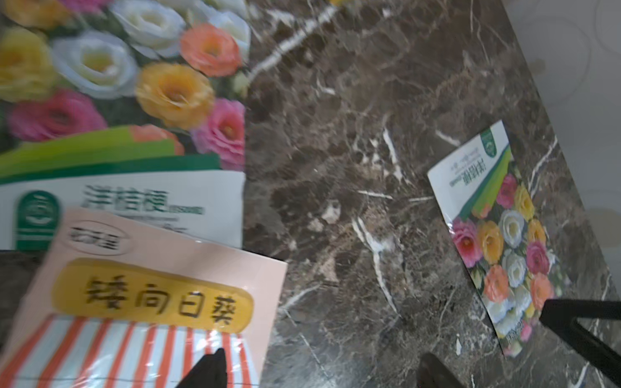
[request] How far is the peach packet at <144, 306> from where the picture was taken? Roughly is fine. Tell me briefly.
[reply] 138 mm from the camera.
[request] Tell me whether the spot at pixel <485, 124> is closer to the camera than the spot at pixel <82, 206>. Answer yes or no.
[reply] no
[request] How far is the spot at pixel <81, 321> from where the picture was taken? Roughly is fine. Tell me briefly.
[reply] Around 125 mm.
